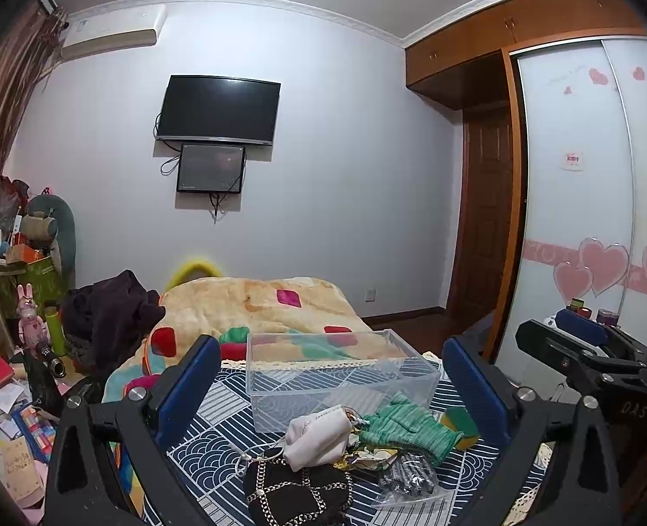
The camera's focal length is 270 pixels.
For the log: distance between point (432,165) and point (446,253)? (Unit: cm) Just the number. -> 84
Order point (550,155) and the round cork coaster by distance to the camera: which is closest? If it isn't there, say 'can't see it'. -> can't see it
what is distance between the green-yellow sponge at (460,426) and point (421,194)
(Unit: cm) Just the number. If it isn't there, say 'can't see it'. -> 209
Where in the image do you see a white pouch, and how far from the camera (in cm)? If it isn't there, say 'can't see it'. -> (317,439), 21 cm
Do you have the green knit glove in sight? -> yep
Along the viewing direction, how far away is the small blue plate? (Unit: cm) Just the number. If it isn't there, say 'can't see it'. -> can't see it
